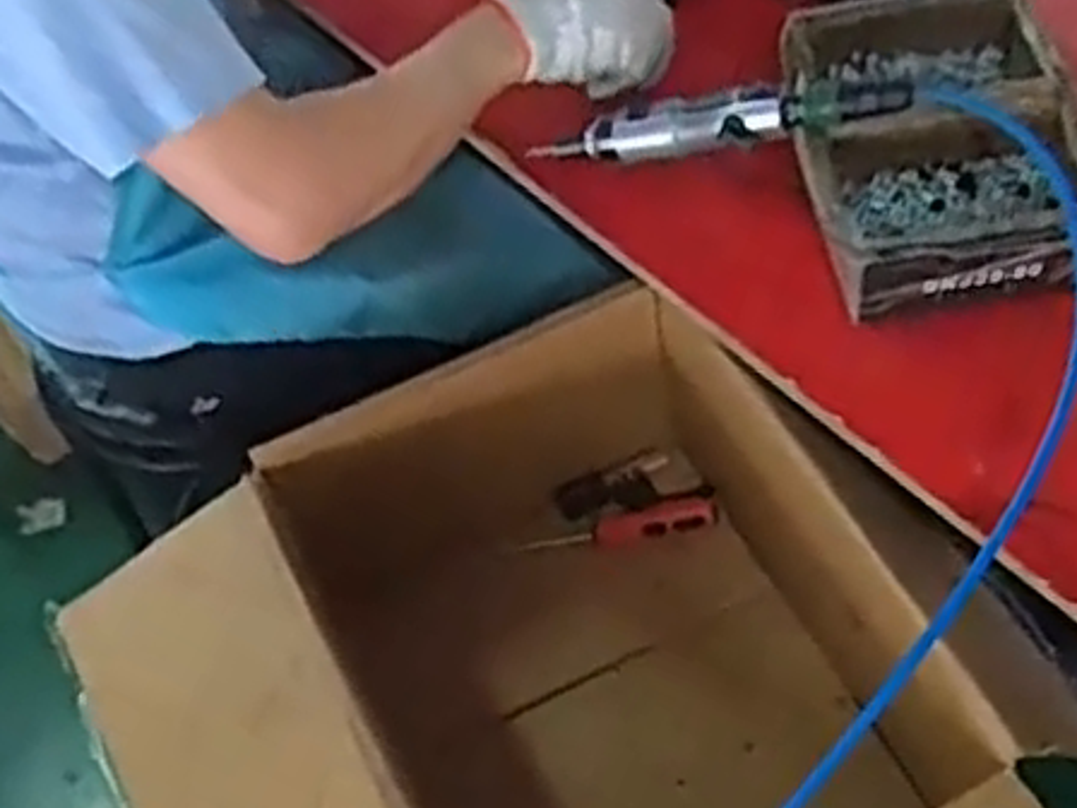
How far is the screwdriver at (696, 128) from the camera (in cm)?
100.0
